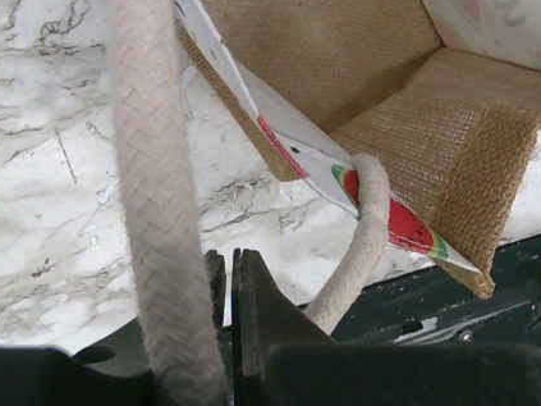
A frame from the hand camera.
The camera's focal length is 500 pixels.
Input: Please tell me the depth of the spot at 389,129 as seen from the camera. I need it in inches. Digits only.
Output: 9.8
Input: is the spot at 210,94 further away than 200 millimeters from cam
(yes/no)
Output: yes
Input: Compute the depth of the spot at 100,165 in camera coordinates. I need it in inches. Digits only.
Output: 10.5
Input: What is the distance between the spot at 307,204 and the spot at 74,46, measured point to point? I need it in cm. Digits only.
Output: 16.5
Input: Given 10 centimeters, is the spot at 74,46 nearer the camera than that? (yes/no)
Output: no
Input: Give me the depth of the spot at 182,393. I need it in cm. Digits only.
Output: 6.2
